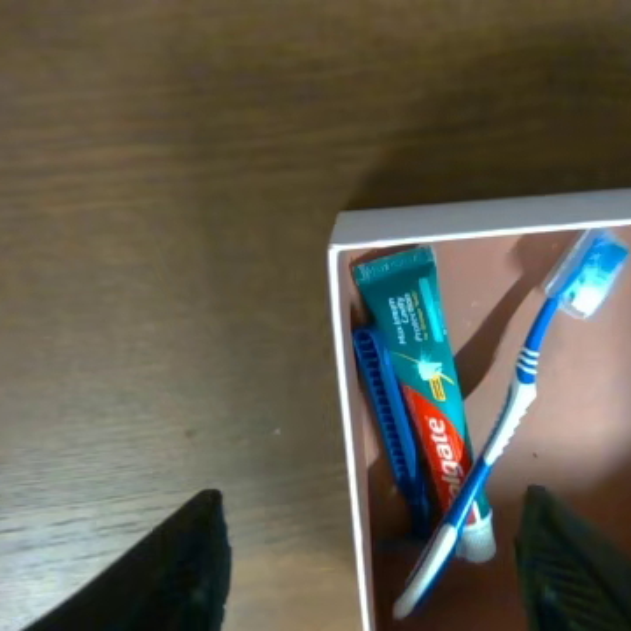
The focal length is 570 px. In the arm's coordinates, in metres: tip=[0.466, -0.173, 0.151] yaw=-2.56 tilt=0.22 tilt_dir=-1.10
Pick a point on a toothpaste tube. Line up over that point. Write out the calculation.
Toothpaste tube: at (398, 281)
Going straight down, the gripper lands at: (367, 314)
Offset right in the picture ≈ 0.013 m
Offset up in the picture ≈ 0.014 m
Picture right, in the arm's axes = (cos(yaw), sin(yaw)) = (cos(-2.56), sin(-2.56)) = (-0.836, -0.549)
Picture up, in the arm's axes = (-sin(yaw), cos(yaw)) = (0.549, -0.836)
Move = offset right × picture right + offset up × picture up = 0.013 × (-0.836, -0.549) + 0.014 × (0.549, -0.836) = (-0.003, -0.019) m
Target = tip + move = (0.466, -0.173) + (-0.003, -0.019) = (0.463, -0.192) m
Length of the move = √((-0.003)² + (-0.019)²) = 0.019 m
Lined up before moving (within 0.02 m)? 0.019 < 0.02, so yes
